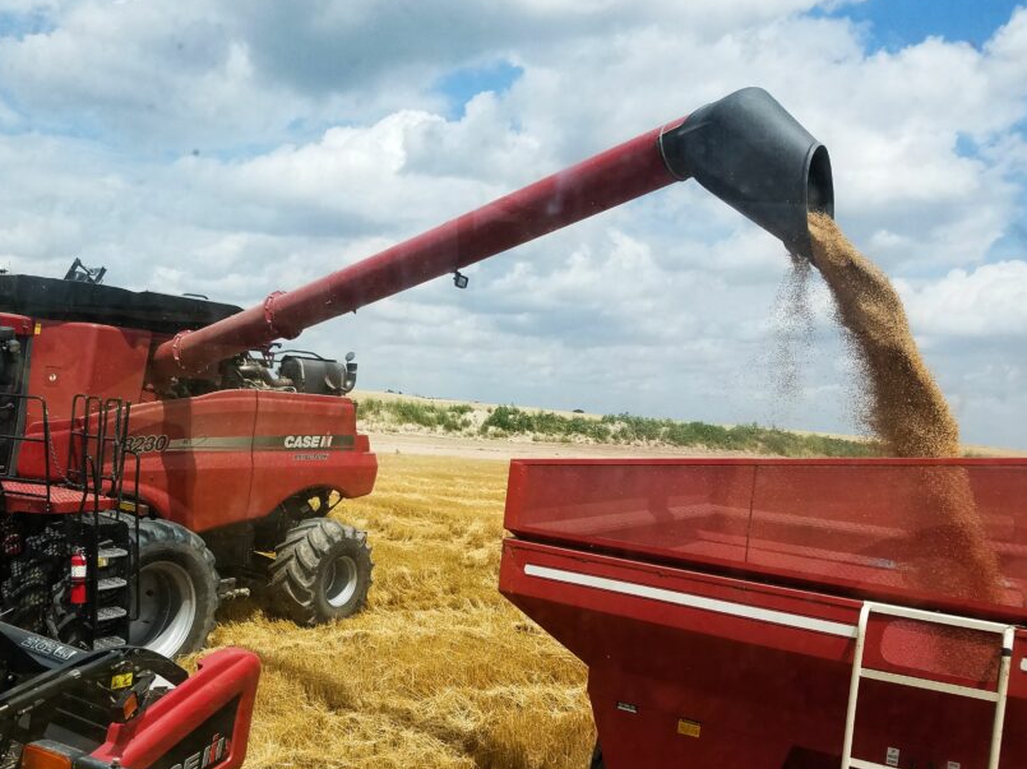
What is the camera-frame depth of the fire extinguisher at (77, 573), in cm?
520.7
